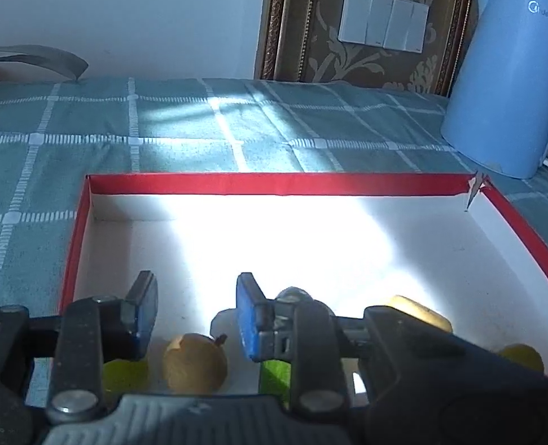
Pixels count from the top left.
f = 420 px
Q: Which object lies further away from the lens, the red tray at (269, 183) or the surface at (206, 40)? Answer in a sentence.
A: Of the pair the red tray at (269, 183) and the surface at (206, 40), the one farther out is the surface at (206, 40).
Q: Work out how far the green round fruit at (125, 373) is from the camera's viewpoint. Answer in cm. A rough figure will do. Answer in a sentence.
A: The distance from the camera to the green round fruit at (125, 373) is 15 cm.
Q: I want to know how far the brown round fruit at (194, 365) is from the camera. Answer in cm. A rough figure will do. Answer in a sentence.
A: The range from the camera to the brown round fruit at (194, 365) is 16 cm.
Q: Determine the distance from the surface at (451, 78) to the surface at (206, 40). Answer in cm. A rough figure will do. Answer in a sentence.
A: distance from the surface at (451, 78) to the surface at (206, 40) is roughly 47 cm
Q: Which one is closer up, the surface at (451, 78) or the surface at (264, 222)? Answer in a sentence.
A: Of the surface at (264, 222) and the surface at (451, 78), the one nearer the lens is the surface at (264, 222).
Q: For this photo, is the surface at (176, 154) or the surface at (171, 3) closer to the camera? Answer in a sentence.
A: The nearer to the camera, of the surface at (176, 154) and the surface at (171, 3), is the surface at (176, 154).
